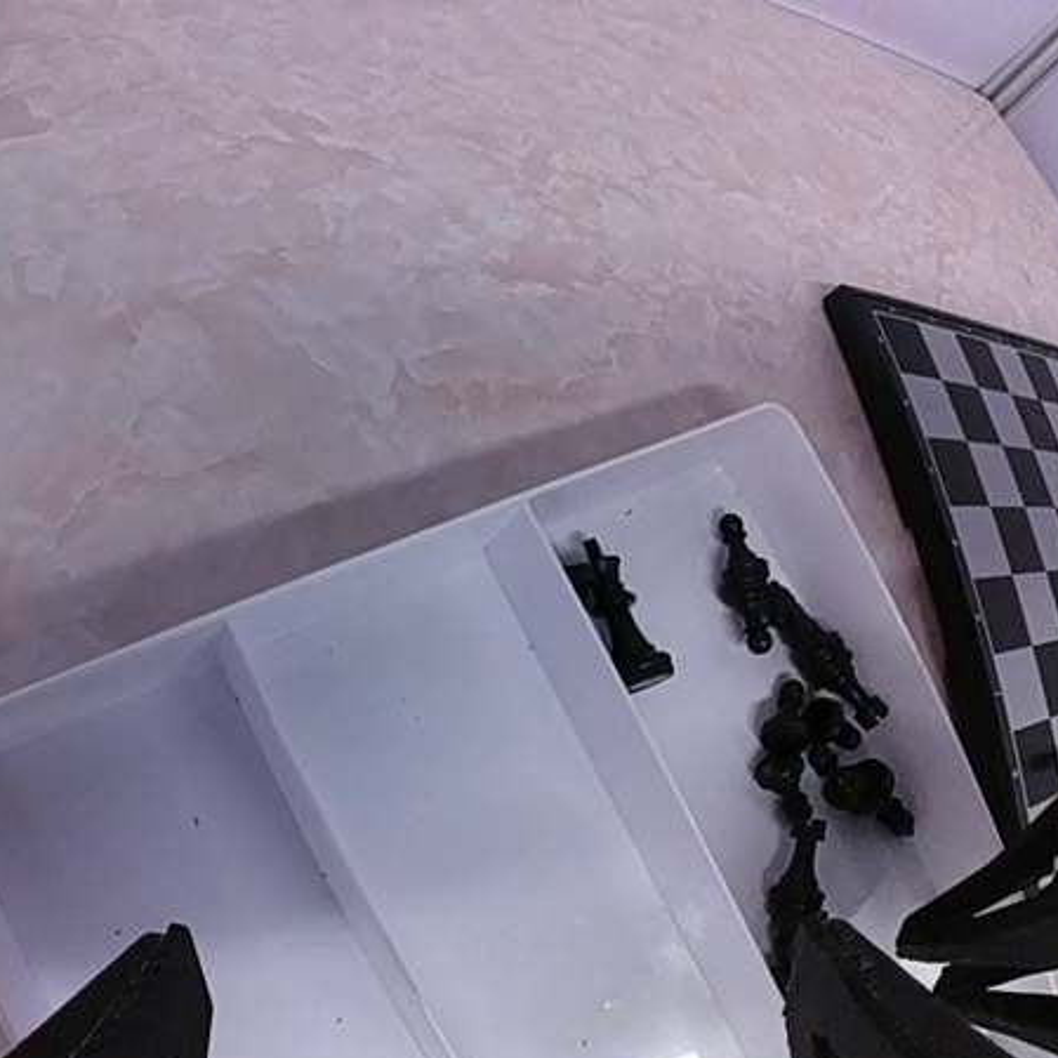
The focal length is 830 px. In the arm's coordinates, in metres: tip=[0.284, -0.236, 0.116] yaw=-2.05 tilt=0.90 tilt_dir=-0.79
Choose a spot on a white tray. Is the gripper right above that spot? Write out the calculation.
White tray: at (364, 778)
Spot straight below the gripper: (333, 937)
Error right in the picture ~ 0.008 m
Error up in the picture ~ 0.040 m
Picture right, in the arm's axes = (cos(yaw), sin(yaw)) = (cos(-2.05), sin(-2.05)) = (-0.461, -0.887)
Picture up, in the arm's axes = (-sin(yaw), cos(yaw)) = (0.887, -0.461)
Move = error right * picture right + error up * picture up = 0.008 * (-0.461, -0.887) + 0.040 * (0.887, -0.461) = (0.032, -0.026) m
New position = tip + move = (0.284, -0.236) + (0.032, -0.026) = (0.316, -0.262) m
Distance to move = sqrt(0.032**2 + (-0.026)**2) = 0.041 m
Lined up (within 0.02 m)? 0.041 >= 0.02, so no
